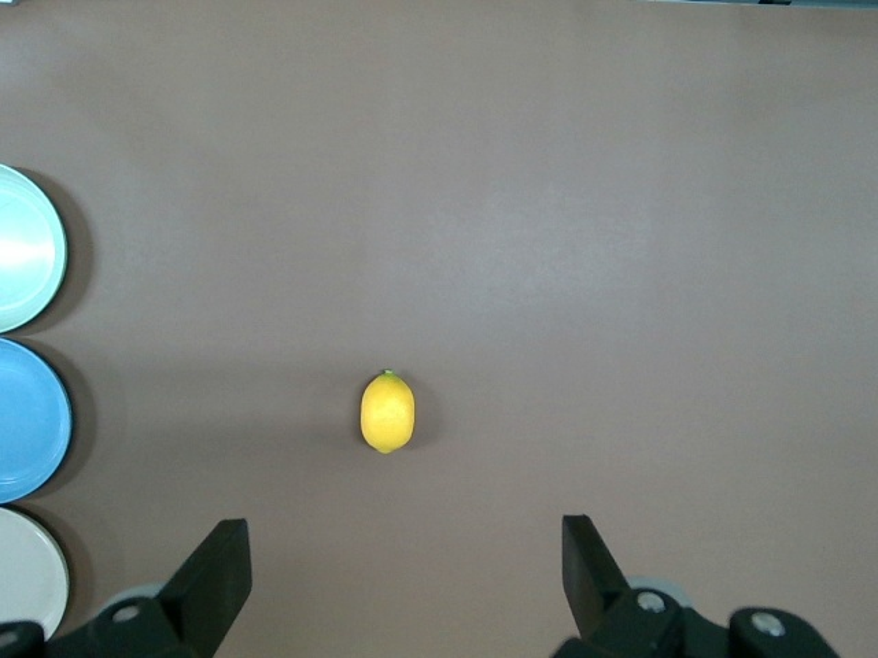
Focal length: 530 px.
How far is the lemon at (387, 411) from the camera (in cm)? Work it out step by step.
True size ≈ 9.2 cm
Edges: (387, 370), (387, 453)
Size in pixels = 453 − 370 = 83 px
Distance from the camera = focal length × true size / size in pixels = 530 × 9.2 / 83 = 58.7 cm
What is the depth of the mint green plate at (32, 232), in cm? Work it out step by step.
True size ≈ 15.5 cm
Edges: (33, 183), (33, 317)
Size in pixels = 317 − 183 = 134 px
Distance from the camera = focal length × true size / size in pixels = 530 × 15.5 / 134 = 61.3 cm
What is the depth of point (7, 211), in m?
0.611
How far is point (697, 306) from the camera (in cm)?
63.0
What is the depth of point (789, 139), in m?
0.617
